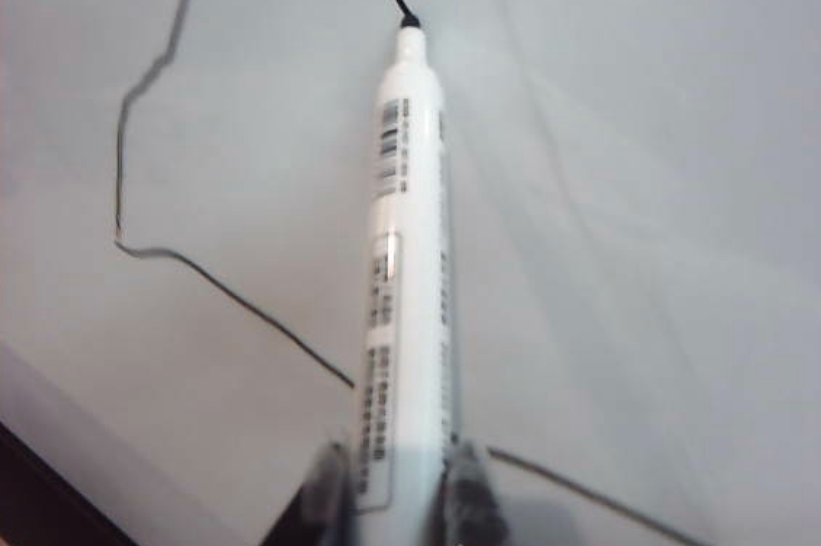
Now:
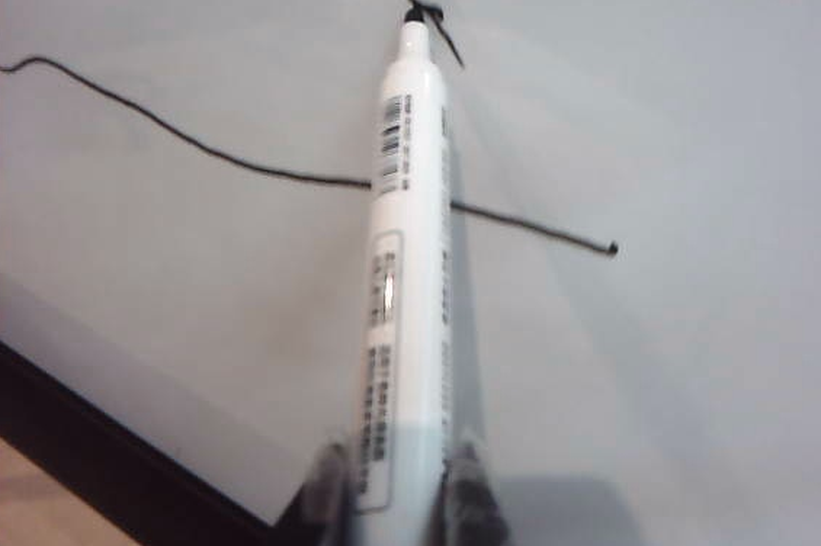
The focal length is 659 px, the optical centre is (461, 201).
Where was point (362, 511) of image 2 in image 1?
on the gripper
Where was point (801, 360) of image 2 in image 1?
out of view
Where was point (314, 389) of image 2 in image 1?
out of view
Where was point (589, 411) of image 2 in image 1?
out of view
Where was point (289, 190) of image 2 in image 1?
hidden
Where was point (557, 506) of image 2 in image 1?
out of view
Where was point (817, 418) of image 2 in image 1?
out of view
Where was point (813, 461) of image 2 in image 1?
out of view
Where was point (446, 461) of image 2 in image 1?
on the gripper
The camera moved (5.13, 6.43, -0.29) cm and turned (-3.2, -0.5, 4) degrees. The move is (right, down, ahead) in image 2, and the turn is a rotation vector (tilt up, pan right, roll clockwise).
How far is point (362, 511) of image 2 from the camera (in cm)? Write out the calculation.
Same point in image 1: it moves with the camera, so can't triangulate
Estimated depth ≈ 8.8 cm
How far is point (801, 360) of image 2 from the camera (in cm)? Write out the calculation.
Same point in image 1: out of view, so can't triangulate
Estimated depth ≈ 15.0 cm
